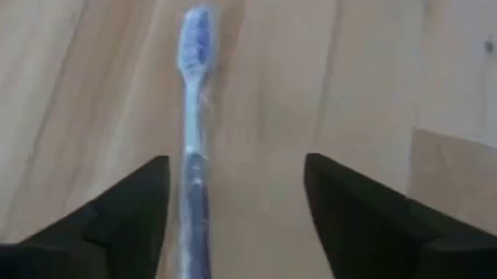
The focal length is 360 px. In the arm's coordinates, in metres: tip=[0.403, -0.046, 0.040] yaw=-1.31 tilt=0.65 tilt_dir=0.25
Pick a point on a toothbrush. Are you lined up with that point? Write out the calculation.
Toothbrush: at (198, 33)
Where the gripper would land if lowered vertically: (232, 177)
Error right in the image ≈ -0.015 m
Error up in the image ≈ 0.065 m
Image right, in the arm's axes = (cos(yaw), sin(yaw)) = (cos(-1.31), sin(-1.31)) = (0.258, -0.966)
Image up, in the arm's axes = (-sin(yaw), cos(yaw)) = (0.966, 0.258)
Move = error right × image right + error up × image up = -0.015 × (0.258, -0.966) + 0.065 × (0.966, 0.258) = (0.059, 0.031) m
New position = tip + move = (0.403, -0.046) + (0.059, 0.031) = (0.462, -0.015) m
Length of the move = √(0.059² + 0.031²) = 0.067 m
Lined up (within 0.02 m)? 0.067 ≥ 0.02, so no
